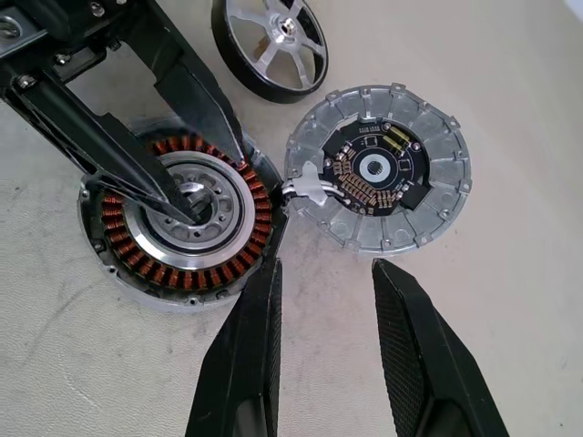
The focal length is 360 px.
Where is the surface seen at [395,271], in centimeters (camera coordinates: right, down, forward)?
(2.7, 1.4, 9.1)

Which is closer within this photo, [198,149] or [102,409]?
[102,409]

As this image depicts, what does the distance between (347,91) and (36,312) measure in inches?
6.97

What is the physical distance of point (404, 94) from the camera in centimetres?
18.5

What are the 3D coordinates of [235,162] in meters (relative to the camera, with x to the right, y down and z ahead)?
(-0.025, -0.026, 0.170)

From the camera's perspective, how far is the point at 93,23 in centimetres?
11.8

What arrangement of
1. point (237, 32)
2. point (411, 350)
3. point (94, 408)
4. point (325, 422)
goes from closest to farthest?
1. point (411, 350)
2. point (94, 408)
3. point (325, 422)
4. point (237, 32)

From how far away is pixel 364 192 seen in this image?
0.585ft

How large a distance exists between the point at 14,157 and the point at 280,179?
0.124 meters

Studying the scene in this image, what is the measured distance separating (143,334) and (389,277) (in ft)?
0.386

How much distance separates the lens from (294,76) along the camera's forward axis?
0.245m

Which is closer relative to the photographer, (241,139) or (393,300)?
(393,300)

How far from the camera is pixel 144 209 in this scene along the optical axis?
0.508 ft

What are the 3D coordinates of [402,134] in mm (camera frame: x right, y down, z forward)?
(58, -42, 183)

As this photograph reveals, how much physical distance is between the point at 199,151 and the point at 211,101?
0.030 metres

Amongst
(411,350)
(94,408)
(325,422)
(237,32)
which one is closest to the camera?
(411,350)

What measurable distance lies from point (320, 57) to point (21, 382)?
0.245 meters

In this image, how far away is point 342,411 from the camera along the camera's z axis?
7.02 inches

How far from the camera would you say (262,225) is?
0.177m

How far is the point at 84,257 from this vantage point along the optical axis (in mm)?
159

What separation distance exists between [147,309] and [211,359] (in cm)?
10.8

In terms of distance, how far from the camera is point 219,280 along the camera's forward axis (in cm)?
15.8

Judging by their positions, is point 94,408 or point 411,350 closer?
point 411,350
